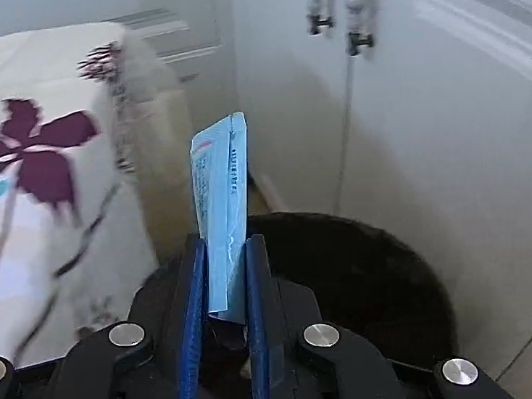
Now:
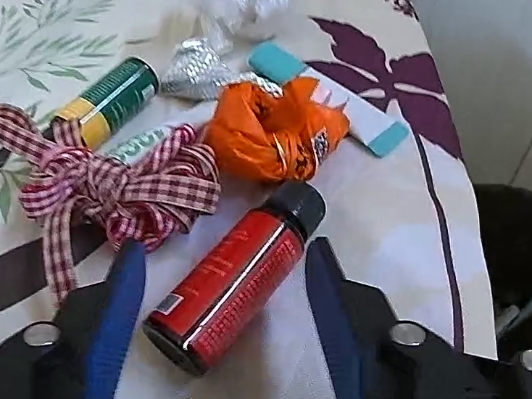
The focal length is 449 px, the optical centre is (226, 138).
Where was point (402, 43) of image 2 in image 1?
[66, 107]
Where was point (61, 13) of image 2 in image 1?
out of view
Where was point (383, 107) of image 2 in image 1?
[2, 168]
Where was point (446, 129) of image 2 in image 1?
[54, 179]
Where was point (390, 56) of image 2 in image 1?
[44, 121]
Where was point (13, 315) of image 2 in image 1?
out of view
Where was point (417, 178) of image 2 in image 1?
out of view
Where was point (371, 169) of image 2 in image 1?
out of view
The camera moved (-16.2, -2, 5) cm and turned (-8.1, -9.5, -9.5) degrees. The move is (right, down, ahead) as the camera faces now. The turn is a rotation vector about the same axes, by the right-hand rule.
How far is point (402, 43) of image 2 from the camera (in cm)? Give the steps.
Same point in image 1: (66, 107)
Lens distortion: too large to triangulate
Depth ~ 25.5 cm
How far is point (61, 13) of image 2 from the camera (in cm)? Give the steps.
Same point in image 1: out of view, so can't triangulate
Depth ~ 30.8 cm
